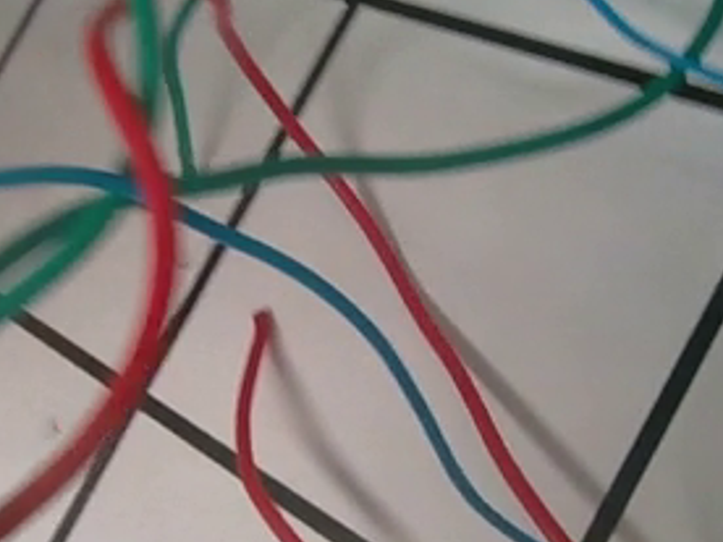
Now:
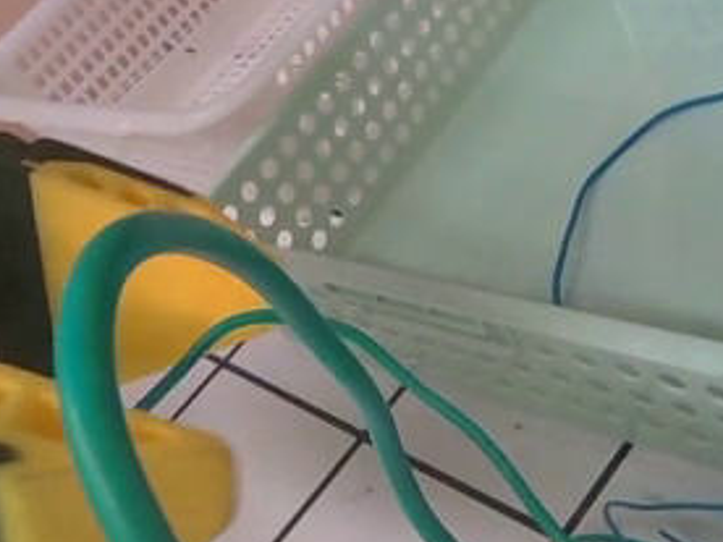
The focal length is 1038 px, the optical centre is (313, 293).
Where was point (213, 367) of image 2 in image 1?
out of view
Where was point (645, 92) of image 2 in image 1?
out of view
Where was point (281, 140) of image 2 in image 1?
out of view
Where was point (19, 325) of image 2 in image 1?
out of view
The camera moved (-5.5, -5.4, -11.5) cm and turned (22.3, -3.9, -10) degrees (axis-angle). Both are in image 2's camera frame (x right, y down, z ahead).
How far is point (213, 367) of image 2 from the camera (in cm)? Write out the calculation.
Match in image 1: out of view, so can't triangulate
Depth by eye ≈ 49.4 cm
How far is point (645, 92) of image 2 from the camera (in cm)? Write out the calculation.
Match in image 1: out of view, so can't triangulate
Depth by eye ≈ 48.0 cm
